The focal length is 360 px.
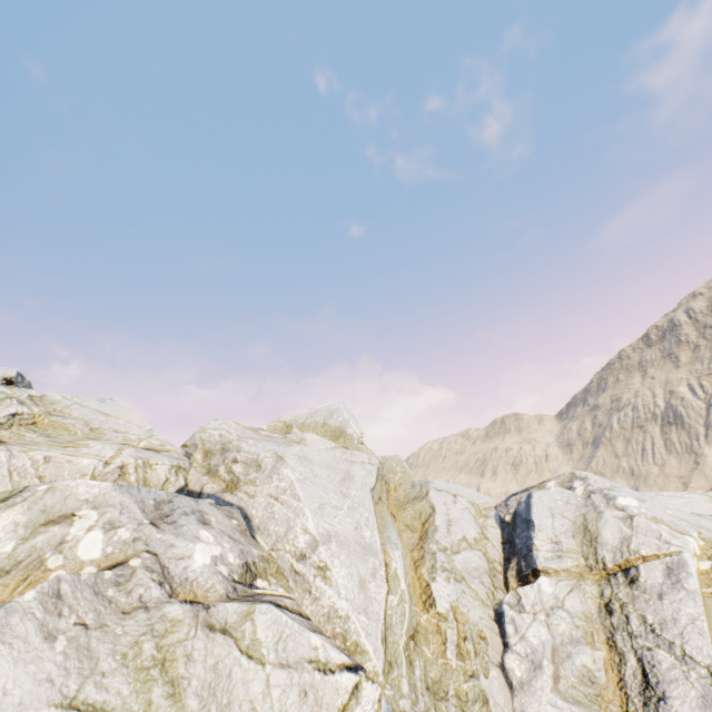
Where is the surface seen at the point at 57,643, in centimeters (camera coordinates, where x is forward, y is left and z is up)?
(591, 496, -477)

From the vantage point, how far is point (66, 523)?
771 centimetres

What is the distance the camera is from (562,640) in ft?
28.2

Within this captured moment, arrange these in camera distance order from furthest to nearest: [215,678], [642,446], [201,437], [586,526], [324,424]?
[642,446]
[324,424]
[201,437]
[586,526]
[215,678]

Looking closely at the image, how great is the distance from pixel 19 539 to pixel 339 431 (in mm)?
10134

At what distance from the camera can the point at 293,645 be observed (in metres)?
7.05

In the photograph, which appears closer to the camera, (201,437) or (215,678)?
(215,678)

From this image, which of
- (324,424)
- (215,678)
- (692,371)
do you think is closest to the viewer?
(215,678)

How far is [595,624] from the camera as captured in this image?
8719 mm

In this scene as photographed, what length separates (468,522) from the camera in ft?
42.9

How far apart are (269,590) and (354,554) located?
221 cm

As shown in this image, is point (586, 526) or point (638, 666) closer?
point (638, 666)

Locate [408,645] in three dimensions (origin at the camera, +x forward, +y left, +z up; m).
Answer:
(8.31, -1.23, -6.77)

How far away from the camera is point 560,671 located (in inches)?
320

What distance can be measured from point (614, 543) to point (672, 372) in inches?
3283

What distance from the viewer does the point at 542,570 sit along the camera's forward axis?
33.8ft

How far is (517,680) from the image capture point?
26.9 ft

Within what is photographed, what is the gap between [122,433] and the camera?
42.9 feet

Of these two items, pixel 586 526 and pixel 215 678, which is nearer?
pixel 215 678

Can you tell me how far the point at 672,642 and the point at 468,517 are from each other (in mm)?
6256

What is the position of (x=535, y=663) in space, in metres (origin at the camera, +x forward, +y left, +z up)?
(8.31, -4.20, -7.18)

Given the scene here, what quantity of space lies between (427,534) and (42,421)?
13.5 metres

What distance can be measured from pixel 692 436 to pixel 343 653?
235 ft
